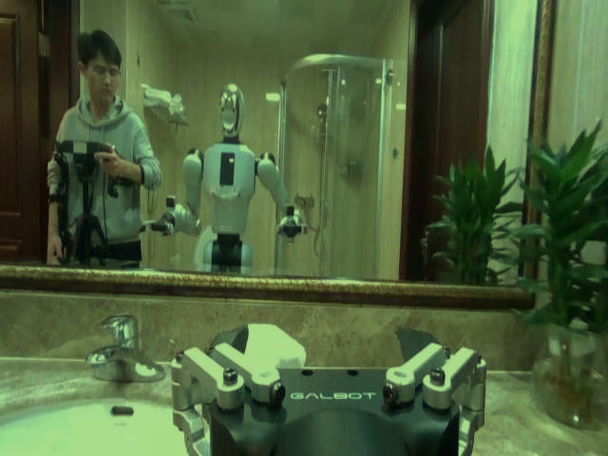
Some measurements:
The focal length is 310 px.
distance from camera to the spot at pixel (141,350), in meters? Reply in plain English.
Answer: It's roughly 0.66 m from the lens.
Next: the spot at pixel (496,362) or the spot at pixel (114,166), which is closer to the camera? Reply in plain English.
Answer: The nearer one is the spot at pixel (496,362).
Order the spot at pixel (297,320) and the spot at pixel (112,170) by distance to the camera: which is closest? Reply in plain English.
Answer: The spot at pixel (297,320).
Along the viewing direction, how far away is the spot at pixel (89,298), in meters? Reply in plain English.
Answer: It's roughly 0.66 m from the lens.
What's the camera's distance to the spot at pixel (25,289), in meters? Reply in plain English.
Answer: 0.66 m or so.
